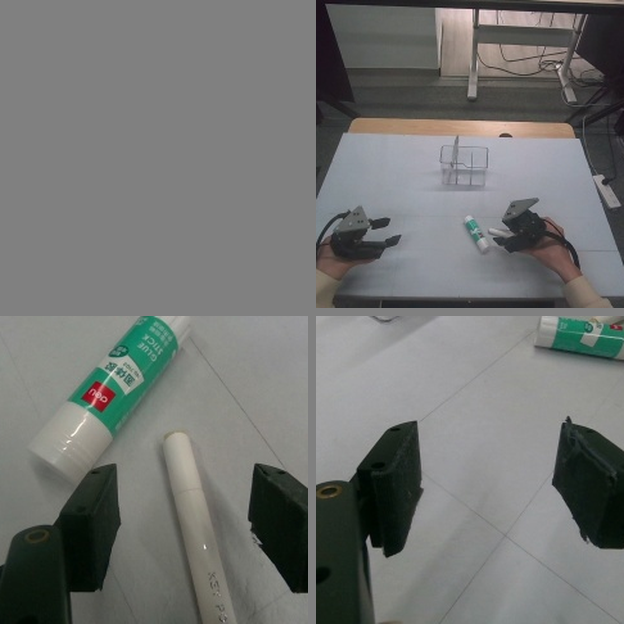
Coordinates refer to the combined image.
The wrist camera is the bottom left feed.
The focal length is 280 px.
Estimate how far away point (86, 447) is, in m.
0.111
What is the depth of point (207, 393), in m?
0.144
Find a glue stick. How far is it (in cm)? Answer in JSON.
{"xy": [113, 393], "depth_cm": 11.5}
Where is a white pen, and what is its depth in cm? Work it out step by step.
Position in the image: (195, 522)
Edges: (181, 533), (212, 525)
Apparent size = √((212 − 181)² + (533 − 525)²) = 32 px
True size ≈ 1.3 cm
Depth = focal length × true size ÷ apparent size = 280 × 1.3 ÷ 32 = 11.4 cm
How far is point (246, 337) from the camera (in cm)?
15.7
